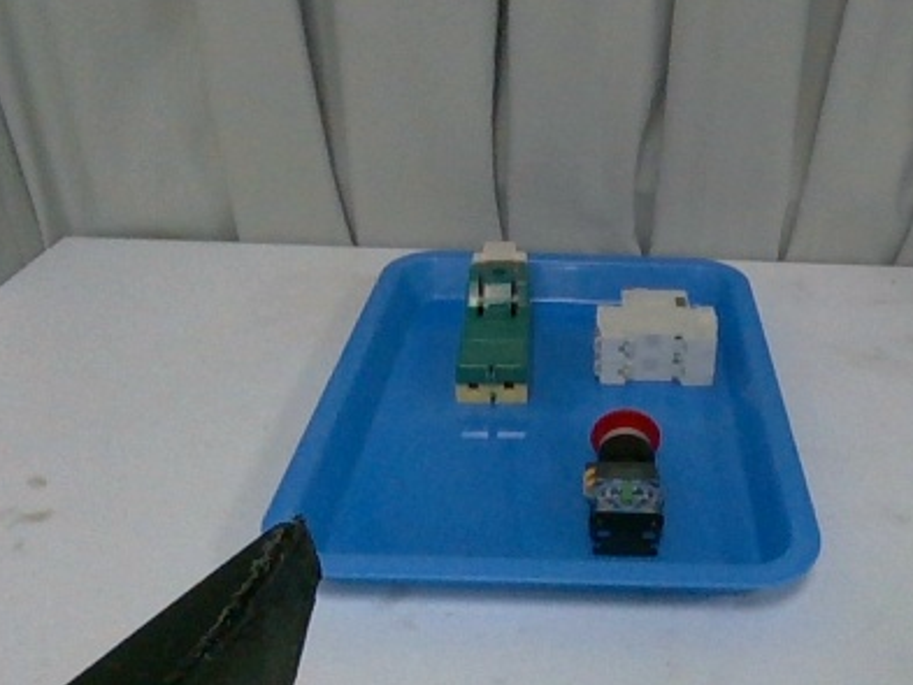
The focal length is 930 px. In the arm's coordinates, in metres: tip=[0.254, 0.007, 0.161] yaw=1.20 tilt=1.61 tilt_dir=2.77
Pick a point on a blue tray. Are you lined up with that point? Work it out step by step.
Blue tray: at (421, 486)
Spot straight below the gripper: below the picture
Offset right in the picture ≈ -0.094 m
Offset up in the picture ≈ 0.332 m
Picture right, in the arm's axes = (cos(yaw), sin(yaw)) = (cos(1.20), sin(1.20)) = (0.362, 0.932)
Picture up, in the arm's axes = (-sin(yaw), cos(yaw)) = (-0.932, 0.362)
Move = offset right × picture right + offset up × picture up = -0.094 × (0.362, 0.932) + 0.332 × (-0.932, 0.362) = (-0.343, 0.033) m
New position = tip + move = (0.254, 0.007) + (-0.343, 0.033) = (-0.089, 0.040) m
Distance to move = √((-0.343)² + 0.033²) = 0.345 m
Lined up (within 0.02 m)? 0.345 ≥ 0.02, so no
